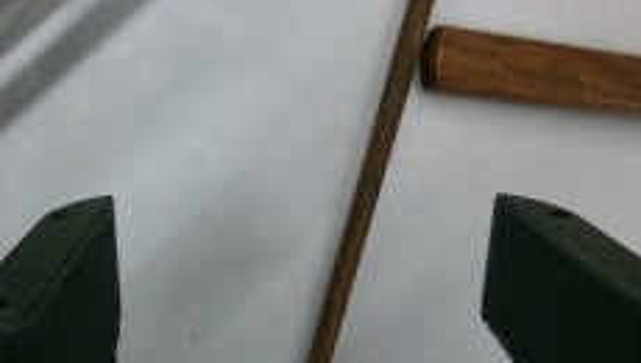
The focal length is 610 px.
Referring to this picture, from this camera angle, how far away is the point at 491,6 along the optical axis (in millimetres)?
157

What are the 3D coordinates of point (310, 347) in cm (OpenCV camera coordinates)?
(-0.3, 4.0, 14.5)

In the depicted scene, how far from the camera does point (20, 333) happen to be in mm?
59

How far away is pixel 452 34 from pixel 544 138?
37 mm

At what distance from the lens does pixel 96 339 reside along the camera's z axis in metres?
0.08

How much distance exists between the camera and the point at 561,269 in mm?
84

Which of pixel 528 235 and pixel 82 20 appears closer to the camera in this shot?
pixel 528 235

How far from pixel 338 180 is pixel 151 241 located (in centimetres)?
4.7

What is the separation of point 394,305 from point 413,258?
1.3 cm

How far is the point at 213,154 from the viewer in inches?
5.60

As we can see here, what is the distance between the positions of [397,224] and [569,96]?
0.05 metres

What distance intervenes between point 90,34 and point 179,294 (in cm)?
6.5

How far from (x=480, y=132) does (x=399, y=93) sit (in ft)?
0.07

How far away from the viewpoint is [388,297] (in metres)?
0.15

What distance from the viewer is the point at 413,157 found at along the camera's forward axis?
0.15 m

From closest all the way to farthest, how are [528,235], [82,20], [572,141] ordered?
[528,235] → [82,20] → [572,141]

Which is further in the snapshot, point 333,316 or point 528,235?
point 333,316

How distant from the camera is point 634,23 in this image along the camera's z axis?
6.46 inches

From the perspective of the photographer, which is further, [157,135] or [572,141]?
[572,141]

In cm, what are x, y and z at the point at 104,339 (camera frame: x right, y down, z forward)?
(-3.2, 2.3, 8.6)

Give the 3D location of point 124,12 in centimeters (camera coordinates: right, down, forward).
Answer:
(-4.7, -4.0, 13.9)

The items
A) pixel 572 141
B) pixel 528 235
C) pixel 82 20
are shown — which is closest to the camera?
pixel 528 235

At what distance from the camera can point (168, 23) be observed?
141 millimetres
